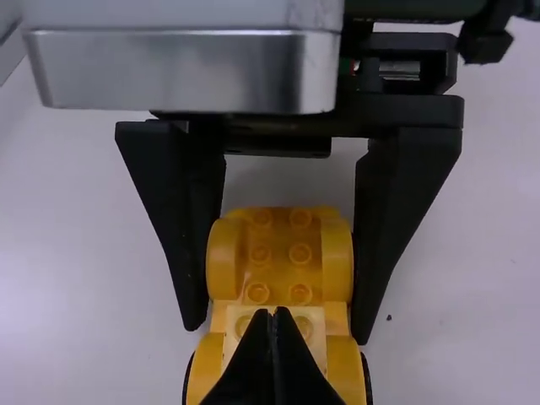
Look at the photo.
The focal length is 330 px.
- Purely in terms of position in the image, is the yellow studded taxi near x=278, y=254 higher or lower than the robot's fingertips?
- The yellow studded taxi near x=278, y=254 is higher in the image.
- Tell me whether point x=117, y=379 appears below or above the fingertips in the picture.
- In the picture, point x=117, y=379 is below the fingertips.
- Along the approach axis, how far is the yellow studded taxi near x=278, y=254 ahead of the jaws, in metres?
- It's 0.033 metres.
